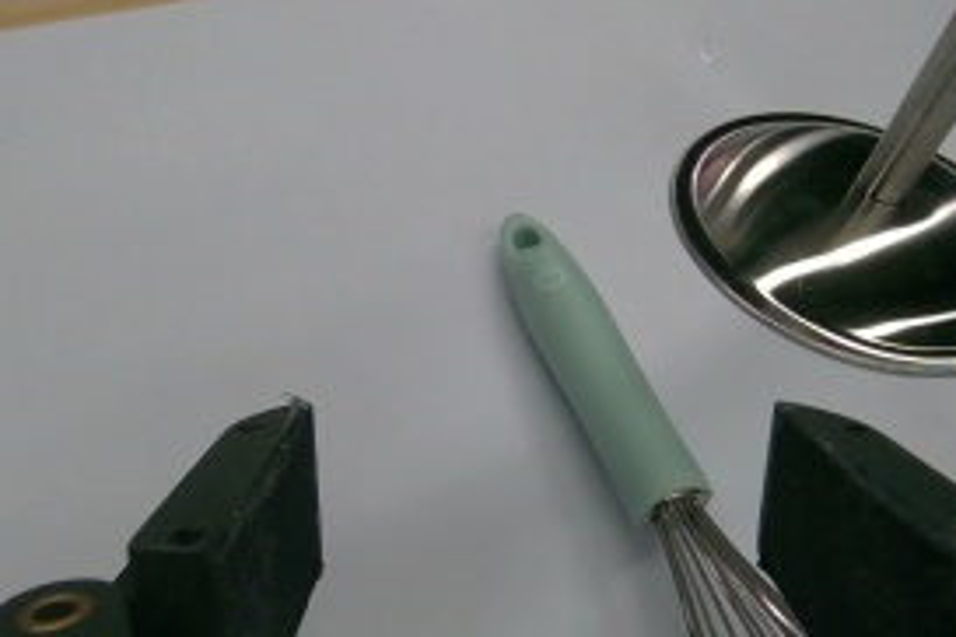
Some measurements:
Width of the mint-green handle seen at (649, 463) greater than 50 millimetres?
no
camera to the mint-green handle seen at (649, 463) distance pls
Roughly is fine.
20 centimetres or so.
